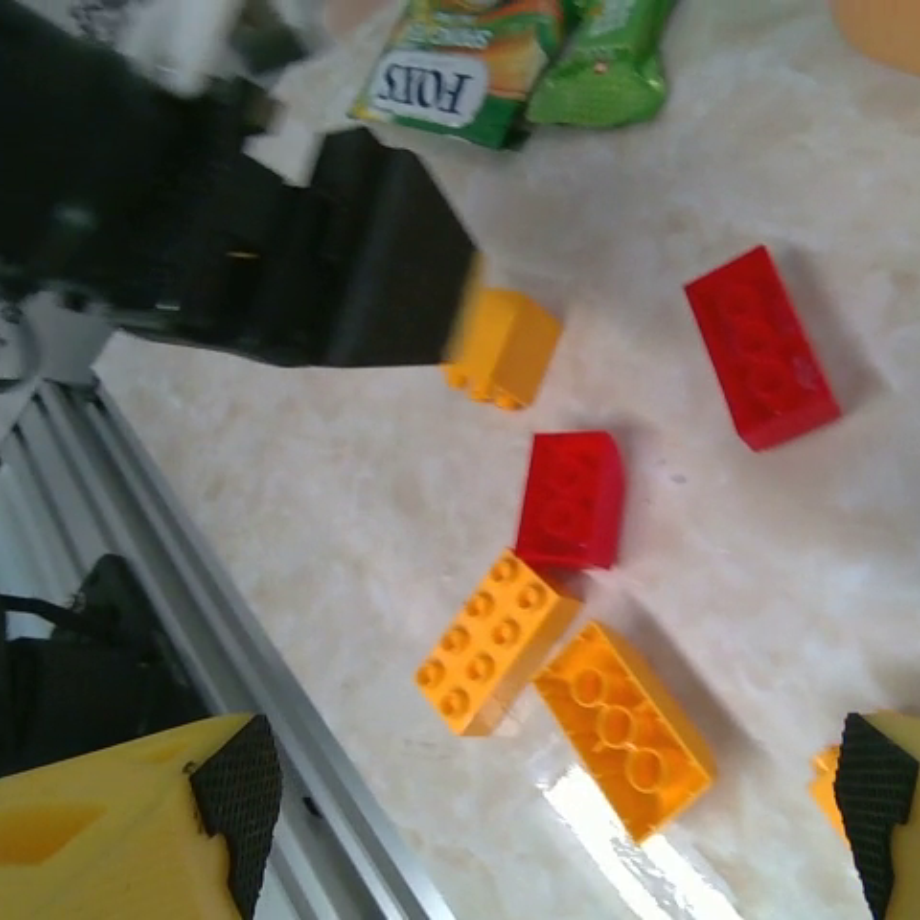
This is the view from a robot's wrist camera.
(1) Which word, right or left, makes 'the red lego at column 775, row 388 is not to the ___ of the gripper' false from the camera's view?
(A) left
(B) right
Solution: B
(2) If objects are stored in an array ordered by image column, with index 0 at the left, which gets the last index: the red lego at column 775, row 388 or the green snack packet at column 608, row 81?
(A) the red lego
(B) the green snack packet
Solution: A
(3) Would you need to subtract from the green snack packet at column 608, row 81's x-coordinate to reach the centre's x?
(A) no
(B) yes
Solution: B
